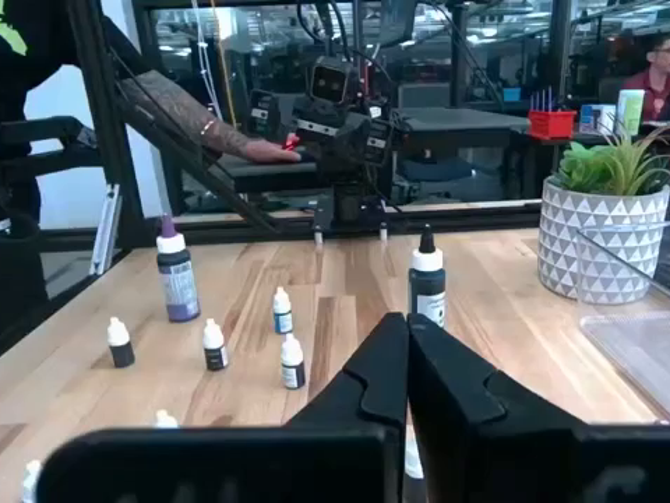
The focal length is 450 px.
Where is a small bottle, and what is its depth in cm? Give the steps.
Pixel: (292, 351)
Edge pixels: (293, 336), (293, 389)
Apparent size = 389 - 336 = 53 px
Physical size ≈ 4.5 cm
Distance = focal length × physical size / apparent size = 450 × 4.5 / 53 = 38.2 cm
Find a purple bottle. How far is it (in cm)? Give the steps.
Pixel: (173, 257)
Edge pixels: (165, 214), (185, 320)
Apparent size = √((185 - 165)² + (320 - 214)²) = 108 px
Physical size ≈ 11.7 cm
Distance = focal length × physical size / apparent size = 450 × 11.7 / 108 = 48.8 cm
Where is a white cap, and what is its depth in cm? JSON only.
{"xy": [117, 334], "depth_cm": 41.7}
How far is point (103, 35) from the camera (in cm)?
67.0
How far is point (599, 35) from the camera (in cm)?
316.1
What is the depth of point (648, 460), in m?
0.035
